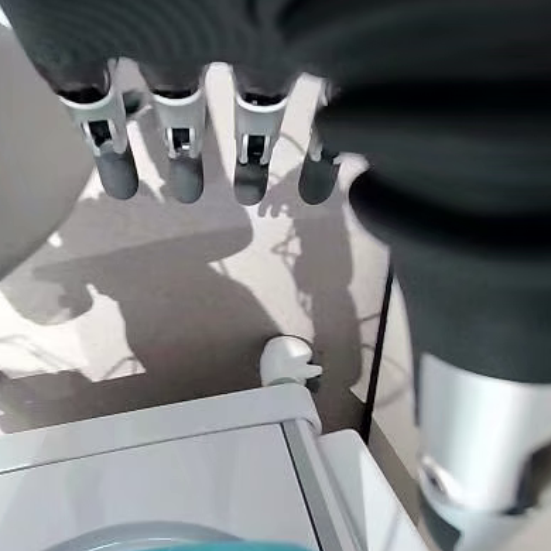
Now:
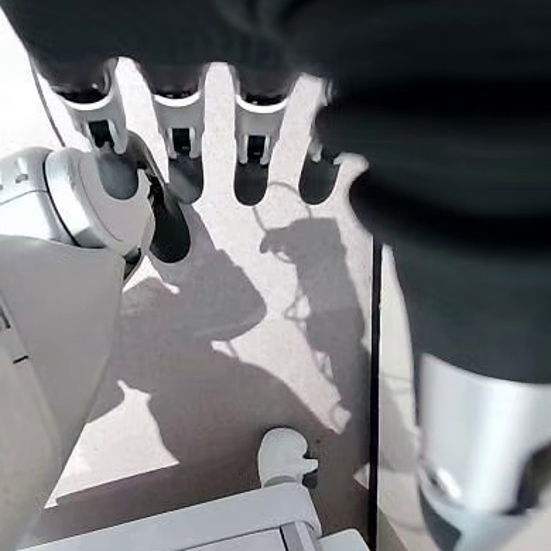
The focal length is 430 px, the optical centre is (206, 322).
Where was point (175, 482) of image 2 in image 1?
[177, 383]
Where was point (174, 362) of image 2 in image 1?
[180, 259]
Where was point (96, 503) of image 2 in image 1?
[97, 400]
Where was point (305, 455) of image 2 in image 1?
[309, 362]
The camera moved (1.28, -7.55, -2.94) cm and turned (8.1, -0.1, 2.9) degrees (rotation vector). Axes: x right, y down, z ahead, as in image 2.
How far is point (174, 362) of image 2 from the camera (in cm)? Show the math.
Match in image 1: (180, 259)
Lens distortion: small
Without the rotation = (180, 259) rotated by (-8.1, 0.1, -2.9) degrees = (179, 322)
Disparity in y = 322 − 362 = -40 px
Pixels from centre = 322 − 322 = 0 px
Depth = (focal length × move down − pixels from centre × move ahead) ÷ disparity = (430 × (-7.55) − 0 × (-2.94)) ÷ (-40) = (-3246.5 − 0) ÷ (-40) = -3246.5 ÷ (-40) = 81.2 cm
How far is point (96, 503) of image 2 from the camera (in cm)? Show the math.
Match in image 1: (97, 400)
Lens distortion: small
Without the rotation = (97, 400) rotated by (-8.1, 0.1, -2.9) degrees = (100, 471)
Disparity in y = 471 − 503 = -32 px
Pixels from centre = 471 − 322 = 149 px
Depth = (focal length × move down − pixels from centre × move ahead) ÷ disparity = (430 × (-7.55) − 149 × (-2.94)) ÷ (-32) = (-3246.5 − (-438.06)) ÷ (-32) = -2808.44 ÷ (-32) = 87.8 cm
